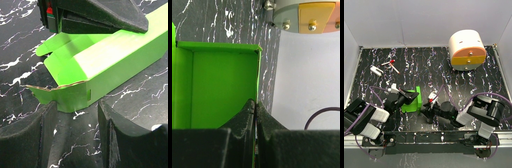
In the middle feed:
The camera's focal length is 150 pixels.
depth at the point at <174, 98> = 15cm
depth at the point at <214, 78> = 16cm
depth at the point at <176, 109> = 15cm
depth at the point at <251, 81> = 16cm
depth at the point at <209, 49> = 15cm
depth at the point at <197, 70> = 16cm
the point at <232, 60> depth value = 16cm
